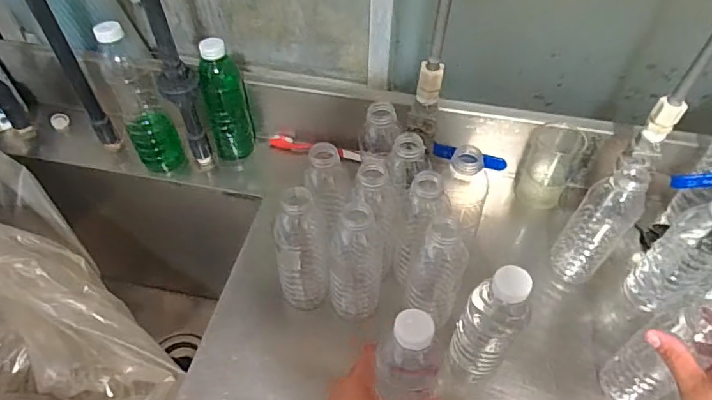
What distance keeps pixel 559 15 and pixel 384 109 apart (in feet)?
0.965

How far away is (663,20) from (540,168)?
22.3 centimetres

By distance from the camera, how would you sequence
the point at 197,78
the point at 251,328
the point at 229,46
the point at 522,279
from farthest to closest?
the point at 229,46, the point at 197,78, the point at 251,328, the point at 522,279

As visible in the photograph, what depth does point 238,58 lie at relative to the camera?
2.784 feet

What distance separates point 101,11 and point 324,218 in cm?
51.5

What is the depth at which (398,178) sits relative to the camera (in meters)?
0.548

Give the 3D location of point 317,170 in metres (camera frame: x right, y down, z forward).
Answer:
(-0.042, -0.031, 0.531)

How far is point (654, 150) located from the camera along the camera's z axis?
0.552 m

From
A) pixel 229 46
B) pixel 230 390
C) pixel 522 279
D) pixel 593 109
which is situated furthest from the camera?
pixel 229 46

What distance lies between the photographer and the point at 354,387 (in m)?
0.426

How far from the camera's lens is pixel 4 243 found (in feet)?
1.904

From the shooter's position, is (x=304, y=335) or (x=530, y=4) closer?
(x=304, y=335)

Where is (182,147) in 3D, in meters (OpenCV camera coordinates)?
(-0.258, -0.077, 0.746)

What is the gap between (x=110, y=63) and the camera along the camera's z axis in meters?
0.627

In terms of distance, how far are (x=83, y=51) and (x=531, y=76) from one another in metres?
0.657

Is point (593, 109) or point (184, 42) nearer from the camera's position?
point (593, 109)

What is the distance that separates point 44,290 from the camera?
1.903 ft

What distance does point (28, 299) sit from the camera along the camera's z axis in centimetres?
57.3

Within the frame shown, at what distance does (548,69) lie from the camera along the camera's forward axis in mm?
707

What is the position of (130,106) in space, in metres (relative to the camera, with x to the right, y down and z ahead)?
(-0.302, -0.123, 0.674)

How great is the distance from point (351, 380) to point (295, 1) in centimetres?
56.7

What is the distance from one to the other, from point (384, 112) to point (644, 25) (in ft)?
1.163

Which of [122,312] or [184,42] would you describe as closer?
[122,312]
